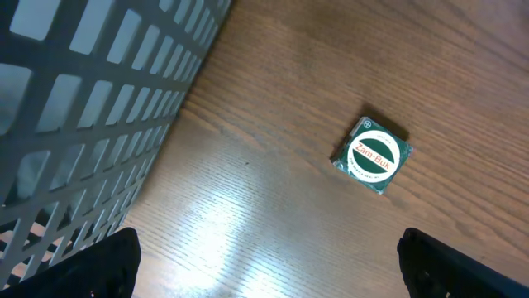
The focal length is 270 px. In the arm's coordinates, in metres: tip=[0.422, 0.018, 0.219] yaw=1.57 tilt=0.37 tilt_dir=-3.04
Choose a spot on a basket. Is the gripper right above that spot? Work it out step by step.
Basket: at (83, 108)
Spot straight below the gripper: (273, 160)
Gap right in the image ≈ -0.088 m
Gap up in the image ≈ 0.050 m
Image right, in the arm's axes = (cos(yaw), sin(yaw)) = (cos(1.57), sin(1.57)) = (0.001, 1.000)
Image up, in the arm's axes = (-sin(yaw), cos(yaw)) = (-1.000, 0.001)
Move = gap right · image right + gap up · image up = -0.088 · (0.001, 1.000) + 0.050 · (-1.000, 0.001) = (-0.050, -0.088) m
Goal = tip + move = (0.422, 0.018) + (-0.050, -0.088) = (0.372, -0.070) m
Length of the move = √((-0.050)² + (-0.088)²) = 0.101 m
Lined up (within 0.02 m)? 0.101 ≥ 0.02, so no
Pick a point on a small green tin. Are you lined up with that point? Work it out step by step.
Small green tin: at (374, 155)
Spot straight below the gripper: (273, 160)
Gap right in the image ≈ 0.109 m
Gap up in the image ≈ 0.012 m
Image right, in the arm's axes = (cos(yaw), sin(yaw)) = (cos(1.57), sin(1.57)) = (0.001, 1.000)
Image up, in the arm's axes = (-sin(yaw), cos(yaw)) = (-1.000, 0.001)
Move = gap right · image right + gap up · image up = 0.109 · (0.001, 1.000) + 0.012 · (-1.000, 0.001) = (-0.012, 0.109) m
Goal = tip + move = (0.422, 0.018) + (-0.012, 0.109) = (0.410, 0.127) m
Length of the move = √((-0.012)² + 0.109²) = 0.110 m
Lined up (within 0.02 m)? 0.110 ≥ 0.02, so no
